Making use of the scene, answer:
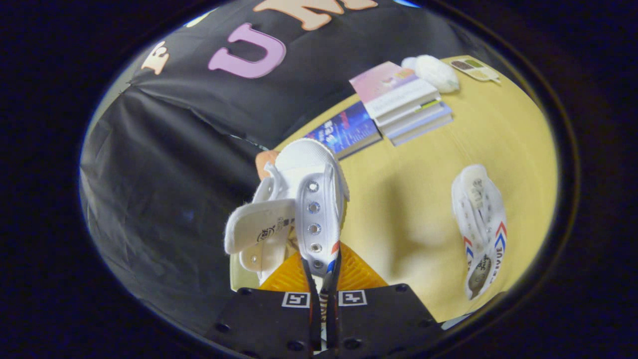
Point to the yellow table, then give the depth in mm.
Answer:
(413,209), 273 mm

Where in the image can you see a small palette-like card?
[473,69]

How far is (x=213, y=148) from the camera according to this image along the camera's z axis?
0.690 meters

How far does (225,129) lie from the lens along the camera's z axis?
732 millimetres

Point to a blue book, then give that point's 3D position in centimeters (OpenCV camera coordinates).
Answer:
[346,132], at (6.1, -16.5, 41.5)

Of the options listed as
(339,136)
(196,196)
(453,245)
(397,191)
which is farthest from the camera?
(196,196)

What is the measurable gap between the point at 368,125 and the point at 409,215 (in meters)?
0.262

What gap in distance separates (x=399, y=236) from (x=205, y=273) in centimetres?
77.1

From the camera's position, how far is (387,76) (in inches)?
12.40

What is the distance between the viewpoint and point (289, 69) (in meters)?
0.480

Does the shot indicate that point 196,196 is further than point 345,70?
Yes

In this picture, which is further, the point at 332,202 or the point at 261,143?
the point at 261,143

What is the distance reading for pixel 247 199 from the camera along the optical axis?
2.641ft

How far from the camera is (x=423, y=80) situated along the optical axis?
0.236m

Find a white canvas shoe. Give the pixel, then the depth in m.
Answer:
[299, 199], 0.125 m

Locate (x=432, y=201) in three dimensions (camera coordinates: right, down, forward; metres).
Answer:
(0.202, 0.032, 0.253)

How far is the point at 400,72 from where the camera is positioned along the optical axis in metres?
0.289

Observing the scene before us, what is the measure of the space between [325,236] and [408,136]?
32.2cm

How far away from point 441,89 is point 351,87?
41.8 centimetres

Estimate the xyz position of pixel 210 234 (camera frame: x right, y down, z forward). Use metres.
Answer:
(-0.513, 0.250, 0.581)

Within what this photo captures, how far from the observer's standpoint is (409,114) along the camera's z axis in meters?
0.273
